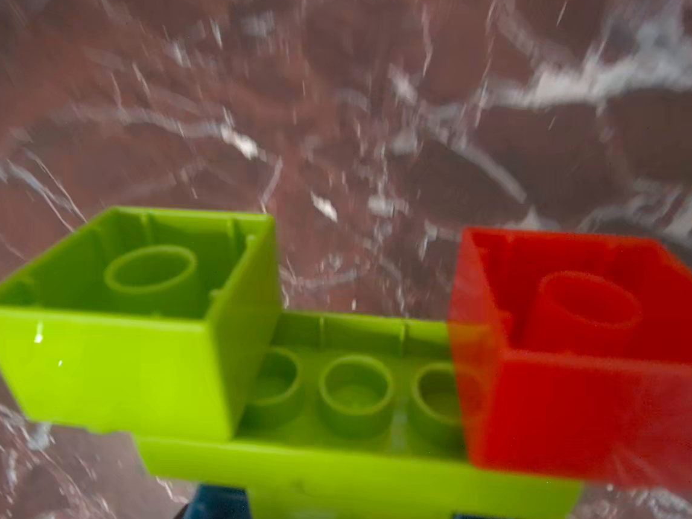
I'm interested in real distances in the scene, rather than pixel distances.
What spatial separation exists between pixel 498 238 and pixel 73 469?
0.790 feet

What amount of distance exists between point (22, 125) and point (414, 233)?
0.21m

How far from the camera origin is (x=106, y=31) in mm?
221

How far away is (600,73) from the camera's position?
204mm

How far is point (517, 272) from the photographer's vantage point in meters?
0.07

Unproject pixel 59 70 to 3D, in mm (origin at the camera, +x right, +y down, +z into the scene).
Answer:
(-152, -92, 221)

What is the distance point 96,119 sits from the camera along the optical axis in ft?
0.71

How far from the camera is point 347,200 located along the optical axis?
20.7 centimetres

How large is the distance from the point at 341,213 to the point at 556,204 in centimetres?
10.5

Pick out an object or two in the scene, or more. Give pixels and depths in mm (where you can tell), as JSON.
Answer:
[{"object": "red square brick", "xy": [607, 359]}, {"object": "lime oblong brick", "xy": [357, 471]}, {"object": "lime square brick", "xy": [125, 335], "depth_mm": 48}]

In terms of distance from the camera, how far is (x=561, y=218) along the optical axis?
200 mm

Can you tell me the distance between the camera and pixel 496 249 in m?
0.07

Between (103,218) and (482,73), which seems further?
(482,73)

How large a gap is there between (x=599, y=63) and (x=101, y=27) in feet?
0.83

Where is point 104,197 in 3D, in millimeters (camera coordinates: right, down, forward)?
(-126, -29, 214)

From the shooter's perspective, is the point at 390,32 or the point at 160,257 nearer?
the point at 160,257

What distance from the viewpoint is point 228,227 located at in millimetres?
73
